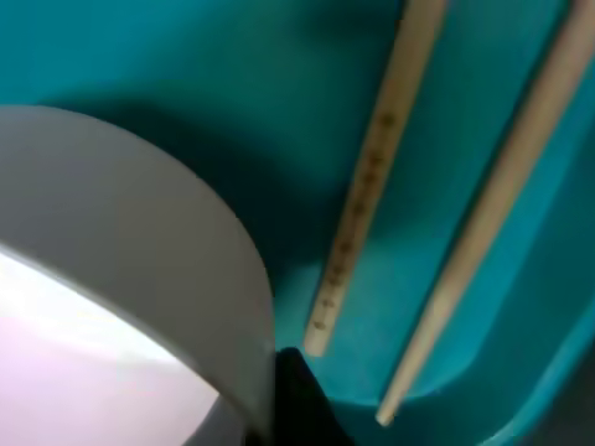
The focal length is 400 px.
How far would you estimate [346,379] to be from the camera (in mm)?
136

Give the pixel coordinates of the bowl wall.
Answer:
(65, 248)

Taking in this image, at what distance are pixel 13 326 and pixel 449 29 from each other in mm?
138

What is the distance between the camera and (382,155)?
100mm

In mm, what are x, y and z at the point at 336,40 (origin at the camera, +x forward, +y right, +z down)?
(91, 9, -41)

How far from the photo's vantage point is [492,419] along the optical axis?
0.119m

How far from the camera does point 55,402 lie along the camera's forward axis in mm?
112

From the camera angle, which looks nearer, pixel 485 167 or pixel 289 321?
pixel 485 167

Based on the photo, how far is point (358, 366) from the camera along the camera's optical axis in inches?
5.22

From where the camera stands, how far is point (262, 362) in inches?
2.86

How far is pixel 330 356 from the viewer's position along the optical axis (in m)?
0.132

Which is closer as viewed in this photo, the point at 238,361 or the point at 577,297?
the point at 238,361

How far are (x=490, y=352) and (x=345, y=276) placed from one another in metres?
0.048

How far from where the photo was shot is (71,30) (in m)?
0.096

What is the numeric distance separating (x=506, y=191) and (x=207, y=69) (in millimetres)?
78

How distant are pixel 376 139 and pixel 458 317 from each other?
0.192 ft

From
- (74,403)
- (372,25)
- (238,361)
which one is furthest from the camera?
(74,403)

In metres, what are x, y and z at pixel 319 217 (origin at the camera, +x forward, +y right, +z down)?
(0.111, 0.006, -0.002)
